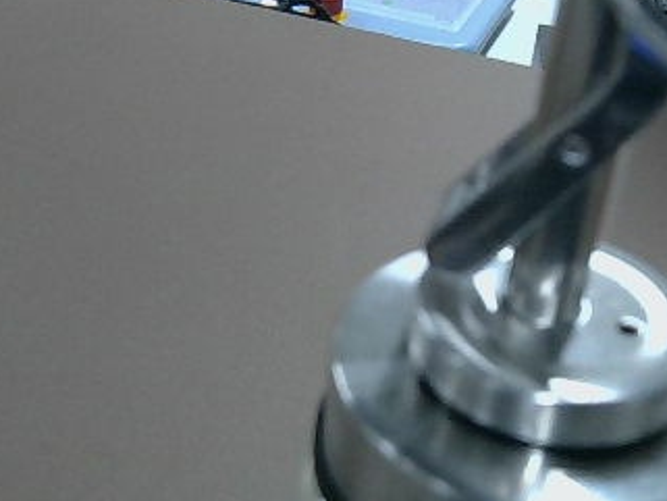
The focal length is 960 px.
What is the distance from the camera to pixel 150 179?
44.0 cm

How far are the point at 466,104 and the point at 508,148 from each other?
43.3cm

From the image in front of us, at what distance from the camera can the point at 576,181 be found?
9.3 cm

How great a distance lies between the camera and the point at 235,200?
430 millimetres

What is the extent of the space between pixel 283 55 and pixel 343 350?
0.465 metres

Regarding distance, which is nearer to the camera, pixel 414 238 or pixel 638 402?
pixel 638 402

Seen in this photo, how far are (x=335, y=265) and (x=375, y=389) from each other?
293 mm

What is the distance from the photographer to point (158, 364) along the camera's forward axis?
342 millimetres

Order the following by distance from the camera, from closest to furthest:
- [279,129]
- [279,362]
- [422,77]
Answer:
[279,362] < [279,129] < [422,77]

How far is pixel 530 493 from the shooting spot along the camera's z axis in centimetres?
9.2

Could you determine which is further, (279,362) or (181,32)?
(181,32)

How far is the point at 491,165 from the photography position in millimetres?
98

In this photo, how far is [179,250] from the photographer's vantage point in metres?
0.397

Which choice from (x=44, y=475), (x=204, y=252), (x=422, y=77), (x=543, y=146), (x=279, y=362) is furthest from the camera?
(x=422, y=77)

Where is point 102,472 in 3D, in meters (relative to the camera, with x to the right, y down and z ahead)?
(-0.071, 0.069, 0.301)

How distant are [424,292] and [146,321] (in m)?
0.270

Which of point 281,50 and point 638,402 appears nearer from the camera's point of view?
point 638,402

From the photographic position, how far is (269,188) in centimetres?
44.1

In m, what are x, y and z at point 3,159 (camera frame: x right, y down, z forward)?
(-0.147, -0.041, 0.446)

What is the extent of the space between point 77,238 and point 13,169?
0.061 metres

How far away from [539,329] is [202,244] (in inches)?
12.26

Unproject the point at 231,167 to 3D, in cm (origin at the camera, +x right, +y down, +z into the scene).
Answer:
(-4.7, -3.8, 45.3)

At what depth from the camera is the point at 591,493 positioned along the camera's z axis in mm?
91
